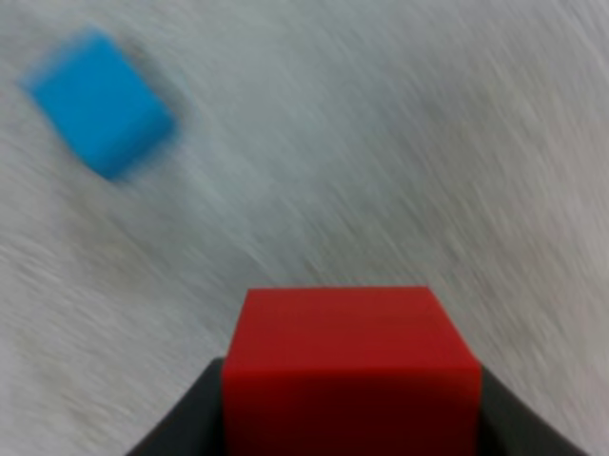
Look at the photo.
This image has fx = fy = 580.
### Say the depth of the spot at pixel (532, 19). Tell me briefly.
Estimated at 27.1 centimetres.

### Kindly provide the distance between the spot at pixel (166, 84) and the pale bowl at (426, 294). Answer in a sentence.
I don't see any pale bowl in this image.

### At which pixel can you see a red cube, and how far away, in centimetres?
(351, 365), 9.4 centimetres

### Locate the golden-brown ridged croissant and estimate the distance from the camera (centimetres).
I can't tell, because I don't see any golden-brown ridged croissant.

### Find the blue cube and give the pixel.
(100, 100)

